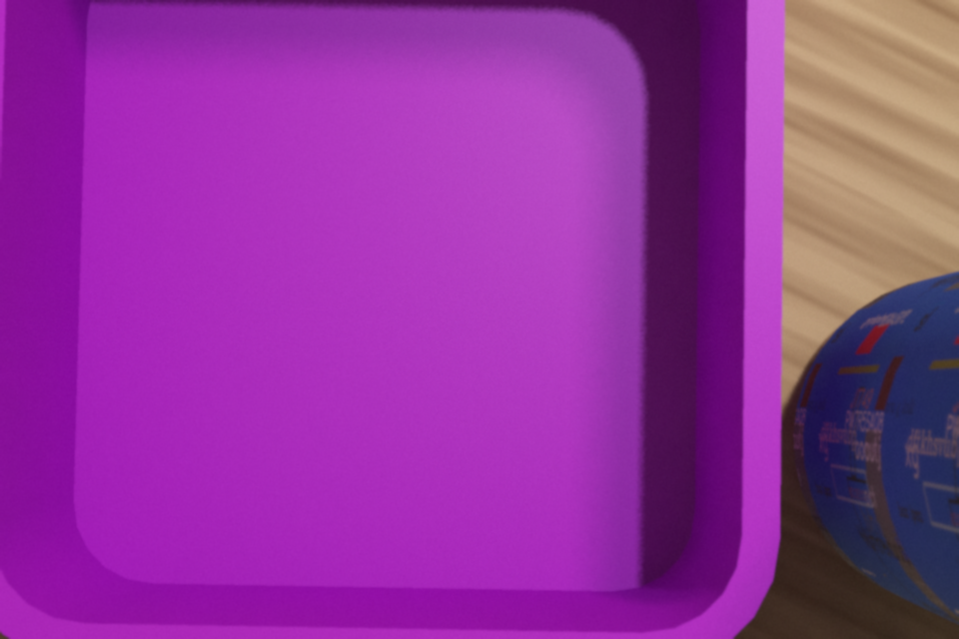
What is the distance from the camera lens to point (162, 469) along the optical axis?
341 mm

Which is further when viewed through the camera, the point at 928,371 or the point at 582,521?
the point at 582,521

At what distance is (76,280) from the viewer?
34.0 centimetres

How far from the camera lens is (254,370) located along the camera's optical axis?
13.47 inches

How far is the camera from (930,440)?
239mm

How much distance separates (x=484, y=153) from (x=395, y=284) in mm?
33

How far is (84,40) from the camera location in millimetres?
343

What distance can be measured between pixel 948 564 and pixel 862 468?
0.040 metres

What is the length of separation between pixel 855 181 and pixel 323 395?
0.120 meters

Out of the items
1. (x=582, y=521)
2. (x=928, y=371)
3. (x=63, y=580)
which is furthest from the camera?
(x=582, y=521)

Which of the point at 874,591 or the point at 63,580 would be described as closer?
the point at 63,580

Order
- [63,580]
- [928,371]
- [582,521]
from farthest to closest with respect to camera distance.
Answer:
[582,521], [63,580], [928,371]

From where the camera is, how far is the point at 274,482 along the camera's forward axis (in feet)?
1.119

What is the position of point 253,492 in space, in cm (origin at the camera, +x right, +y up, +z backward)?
(-4.7, -3.6, -34.1)

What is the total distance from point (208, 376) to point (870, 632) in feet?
0.482

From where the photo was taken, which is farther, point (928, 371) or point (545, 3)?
point (545, 3)

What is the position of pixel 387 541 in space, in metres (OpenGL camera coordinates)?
(-0.019, -0.046, -0.341)

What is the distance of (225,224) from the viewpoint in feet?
1.127

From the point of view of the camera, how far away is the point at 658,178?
0.344 metres

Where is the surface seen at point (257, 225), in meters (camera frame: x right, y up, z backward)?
(-0.046, 0.020, -0.343)

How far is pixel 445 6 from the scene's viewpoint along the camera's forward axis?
0.346 meters

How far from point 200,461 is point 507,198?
0.274 feet

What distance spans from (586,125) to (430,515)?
8.7cm
